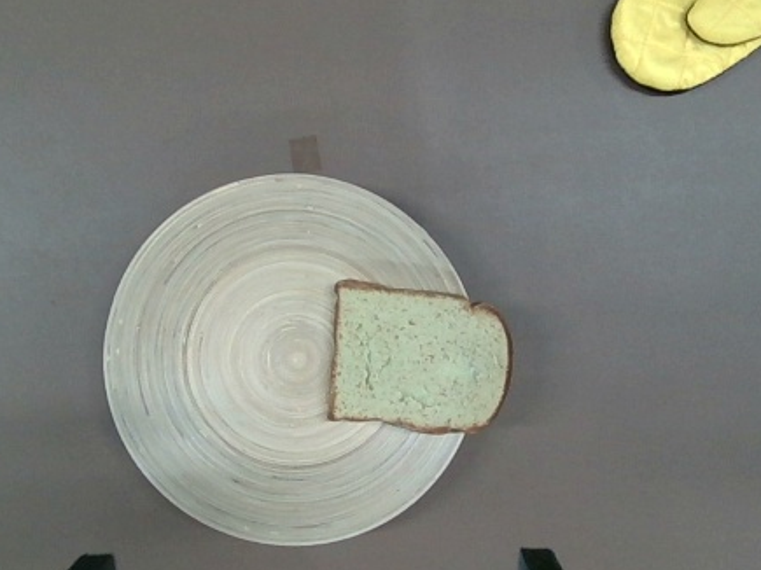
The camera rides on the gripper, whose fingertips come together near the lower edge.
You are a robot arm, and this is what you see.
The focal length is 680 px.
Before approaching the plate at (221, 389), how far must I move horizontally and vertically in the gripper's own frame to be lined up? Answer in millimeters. left 112 and down 42
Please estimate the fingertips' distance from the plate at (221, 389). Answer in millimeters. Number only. 426
